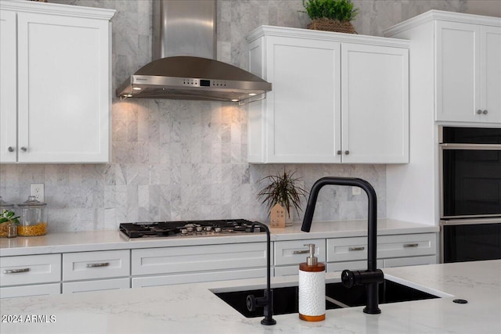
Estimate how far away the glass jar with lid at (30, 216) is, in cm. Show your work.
Edge pixels: (32, 195), (32, 236)
Real span ~ 25.2 cm
Span in the image = 236 - 195 = 41 px
Focal length ~ 540 px
Distance from the camera = focal length * real span / span in the image = 540 * 25.2 / 41 = 331.9 cm
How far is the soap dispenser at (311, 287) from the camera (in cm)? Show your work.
Edge pixels: (312, 243), (311, 321)
Real span ~ 23.3 cm
Span in the image = sqrt((312 - 311)**2 + (321 - 243)**2) = 78 px
Distance from the camera = focal length * real span / span in the image = 540 * 23.3 / 78 = 161.3 cm
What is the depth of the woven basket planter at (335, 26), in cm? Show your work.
Edge pixels: (307, 25), (355, 30)
Real span ~ 35.8 cm
Span in the image = sqrt((355 - 307)**2 + (30 - 25)**2) = 48 px
Distance from the camera = focal length * real span / span in the image = 540 * 35.8 / 48 = 402.8 cm
